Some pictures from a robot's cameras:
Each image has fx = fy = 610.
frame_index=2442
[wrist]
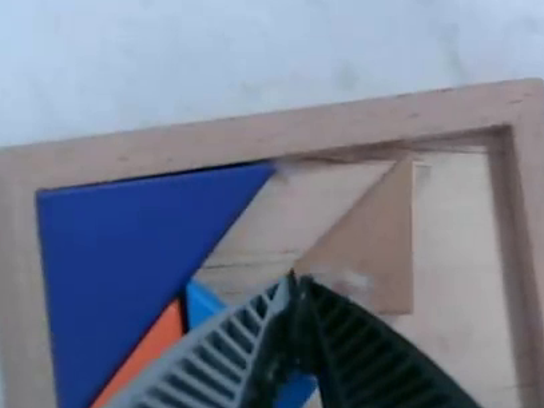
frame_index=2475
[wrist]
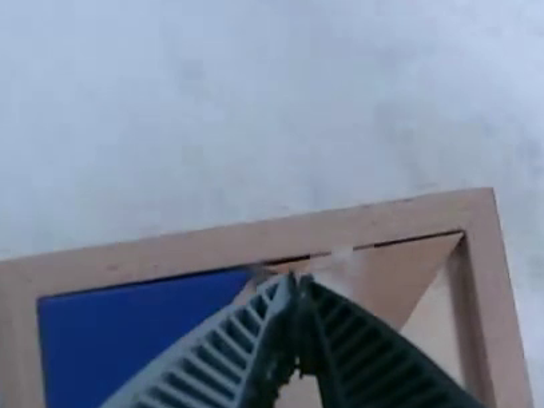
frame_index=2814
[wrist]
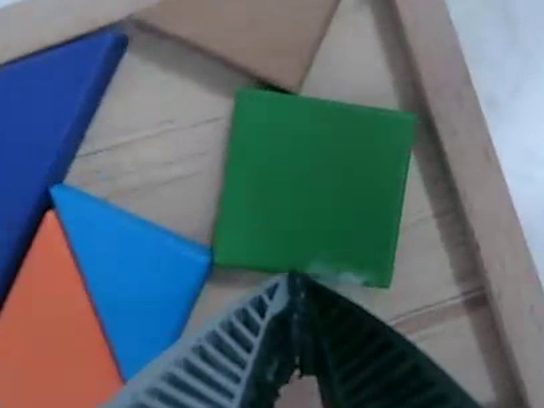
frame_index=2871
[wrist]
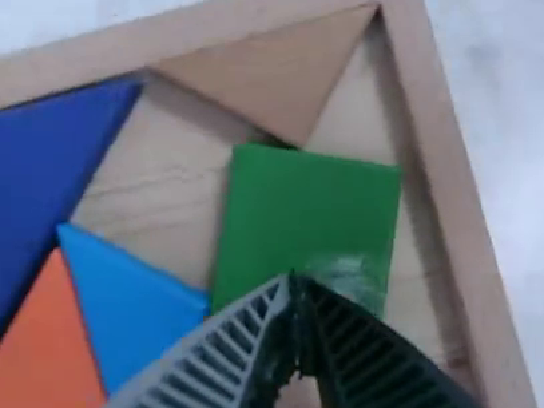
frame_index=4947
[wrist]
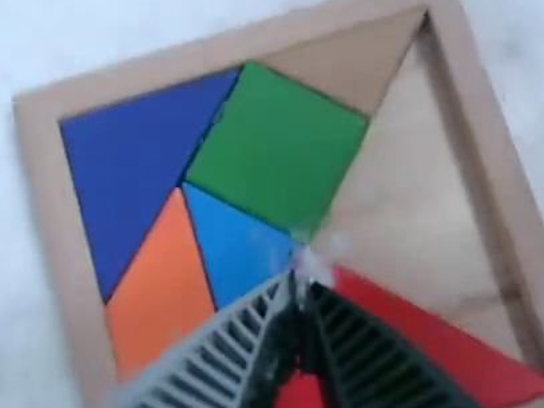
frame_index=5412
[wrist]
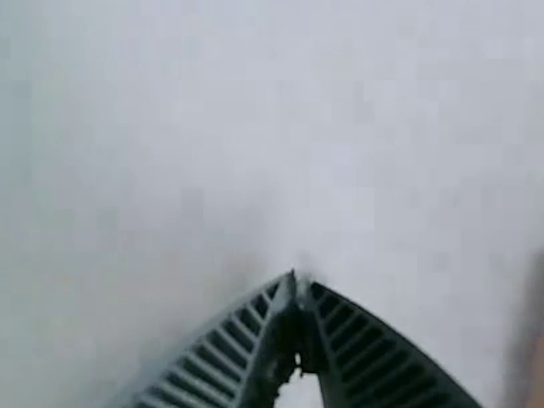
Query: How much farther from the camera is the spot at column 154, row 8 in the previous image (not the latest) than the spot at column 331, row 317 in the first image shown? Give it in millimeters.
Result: 44 mm.
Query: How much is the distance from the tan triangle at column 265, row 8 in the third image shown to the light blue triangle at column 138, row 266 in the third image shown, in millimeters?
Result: Around 50 mm.
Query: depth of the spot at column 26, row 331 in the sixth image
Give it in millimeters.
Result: Around 137 mm.
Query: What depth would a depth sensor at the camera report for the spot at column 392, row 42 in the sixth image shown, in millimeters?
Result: Around 141 mm.
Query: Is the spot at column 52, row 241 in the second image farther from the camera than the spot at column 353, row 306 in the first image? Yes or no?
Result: Yes.
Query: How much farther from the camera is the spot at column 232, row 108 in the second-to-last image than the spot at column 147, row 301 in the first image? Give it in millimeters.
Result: 26 mm.
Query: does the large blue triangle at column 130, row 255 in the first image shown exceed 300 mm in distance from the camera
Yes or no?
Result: No.
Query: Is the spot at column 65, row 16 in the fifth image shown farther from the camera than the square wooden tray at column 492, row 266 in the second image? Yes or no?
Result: Yes.
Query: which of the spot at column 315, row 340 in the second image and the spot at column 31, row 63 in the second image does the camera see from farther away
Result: The spot at column 31, row 63 in the second image.
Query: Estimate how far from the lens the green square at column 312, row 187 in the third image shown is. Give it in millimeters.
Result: Around 109 mm.
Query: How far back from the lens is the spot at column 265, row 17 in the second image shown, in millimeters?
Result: Around 139 mm.
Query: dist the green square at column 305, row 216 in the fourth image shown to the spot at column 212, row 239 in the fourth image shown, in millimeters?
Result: Around 19 mm.
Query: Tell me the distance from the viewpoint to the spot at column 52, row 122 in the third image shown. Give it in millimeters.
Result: Around 107 mm.
